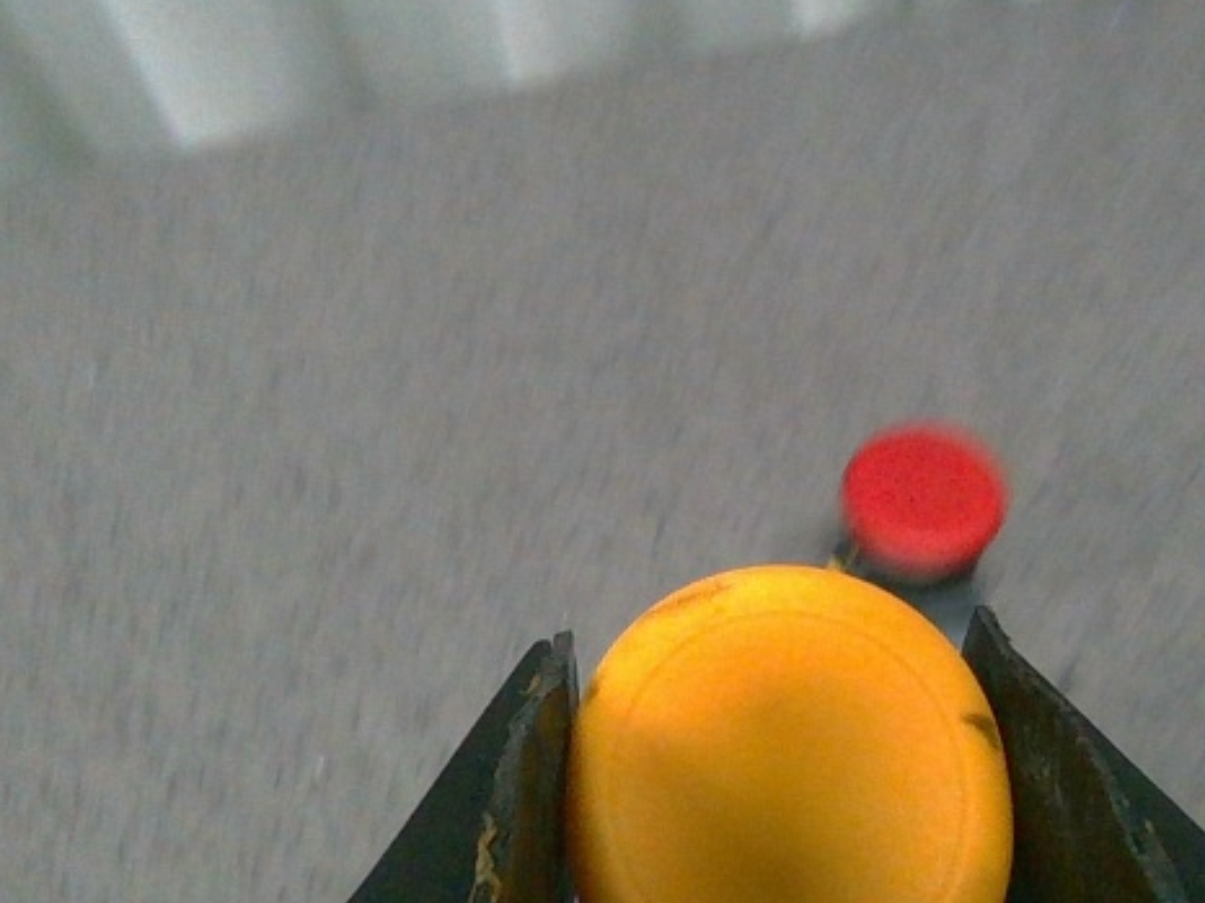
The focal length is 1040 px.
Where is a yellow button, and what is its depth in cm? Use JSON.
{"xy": [792, 816], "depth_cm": 8.2}
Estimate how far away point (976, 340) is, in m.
0.369
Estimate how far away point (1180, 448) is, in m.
0.333
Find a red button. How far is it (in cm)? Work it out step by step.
Position in the image: (924, 492)
Opposite edges: (841, 499), (1004, 499)
Span in the image = 1004 - 841 = 163 px
True span: about 3.7 cm
Distance from the camera = focal length * true span / span in the image = 1040 * 3.7 / 163 = 23.6 cm
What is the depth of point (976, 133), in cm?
44.5
